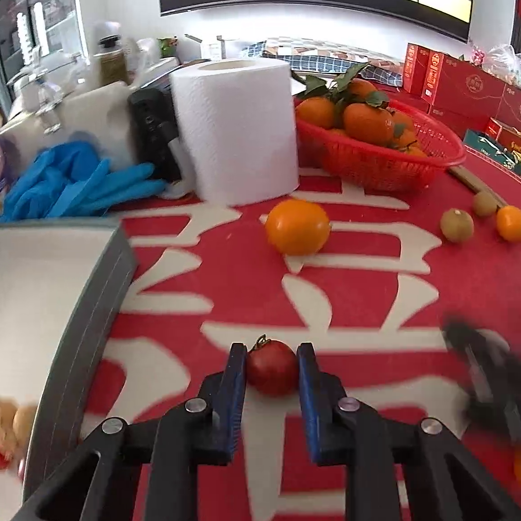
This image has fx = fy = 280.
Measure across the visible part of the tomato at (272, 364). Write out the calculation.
Physical size ≈ 2.5 cm
Edge pixels: (272, 339), (272, 397)
Size in pixels = 397 − 339 = 58 px
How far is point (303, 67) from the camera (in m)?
1.06
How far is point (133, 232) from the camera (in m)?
0.18
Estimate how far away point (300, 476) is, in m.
0.10
